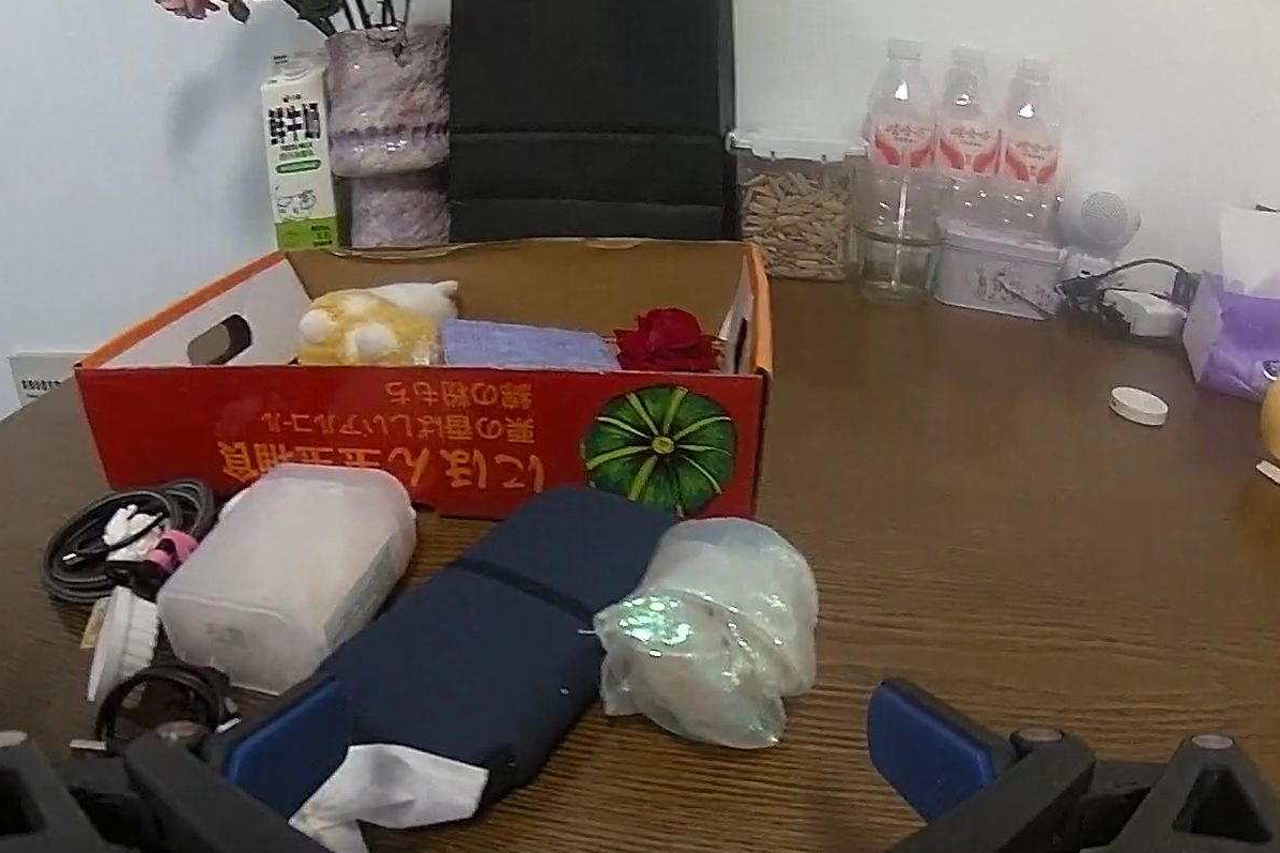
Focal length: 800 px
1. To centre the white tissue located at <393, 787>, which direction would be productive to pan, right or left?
left
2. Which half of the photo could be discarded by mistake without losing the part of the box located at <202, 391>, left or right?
right
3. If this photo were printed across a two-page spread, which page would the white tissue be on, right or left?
left
